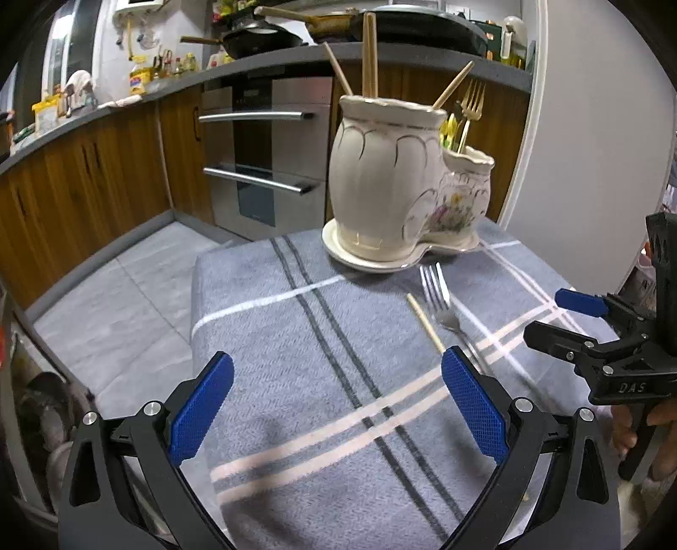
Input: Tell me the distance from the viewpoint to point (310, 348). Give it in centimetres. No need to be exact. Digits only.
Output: 18
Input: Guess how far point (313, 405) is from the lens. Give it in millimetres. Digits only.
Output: 145
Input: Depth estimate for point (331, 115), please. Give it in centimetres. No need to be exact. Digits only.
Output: 55
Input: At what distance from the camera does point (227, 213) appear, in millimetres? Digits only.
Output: 1001
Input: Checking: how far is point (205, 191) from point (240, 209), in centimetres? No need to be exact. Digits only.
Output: 26
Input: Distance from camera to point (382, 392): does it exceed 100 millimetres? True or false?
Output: true
